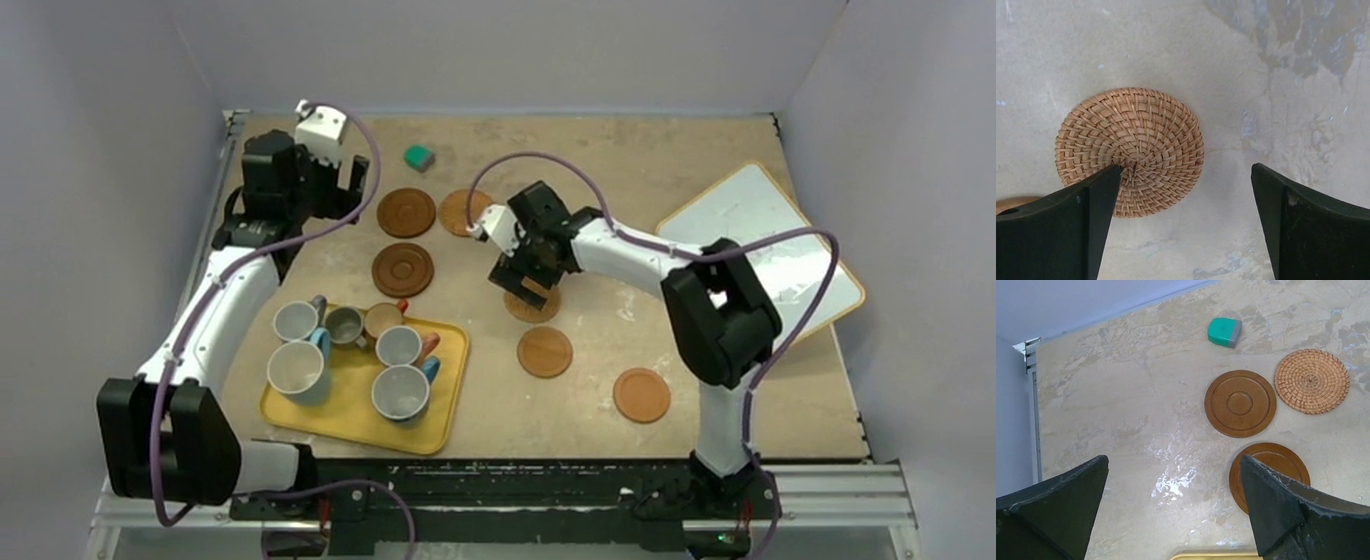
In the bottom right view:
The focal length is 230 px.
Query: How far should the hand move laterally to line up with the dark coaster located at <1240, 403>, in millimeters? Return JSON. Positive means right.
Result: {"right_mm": 96}
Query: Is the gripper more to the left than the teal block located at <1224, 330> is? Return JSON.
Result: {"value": true}
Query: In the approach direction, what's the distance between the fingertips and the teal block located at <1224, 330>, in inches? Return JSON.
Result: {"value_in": 11.3}
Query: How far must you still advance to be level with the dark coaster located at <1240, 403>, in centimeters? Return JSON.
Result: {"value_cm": 18.0}
